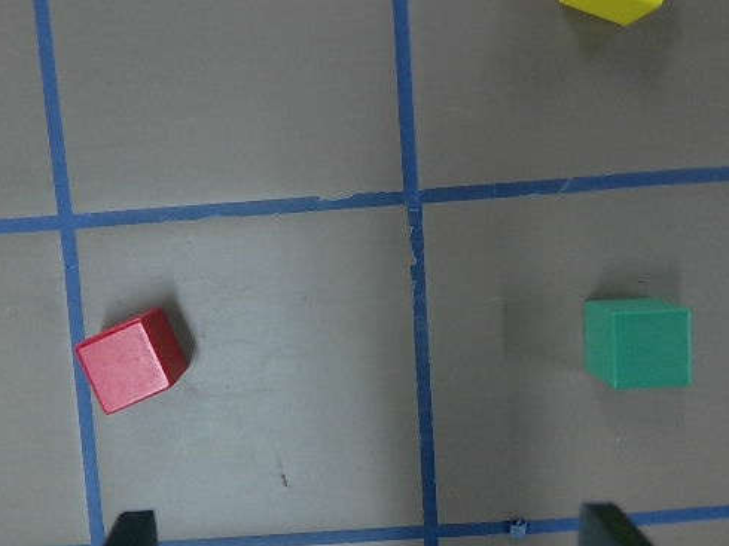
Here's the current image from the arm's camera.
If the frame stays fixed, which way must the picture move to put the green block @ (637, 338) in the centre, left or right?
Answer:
left
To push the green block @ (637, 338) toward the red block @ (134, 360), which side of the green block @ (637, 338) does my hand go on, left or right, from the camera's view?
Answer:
right
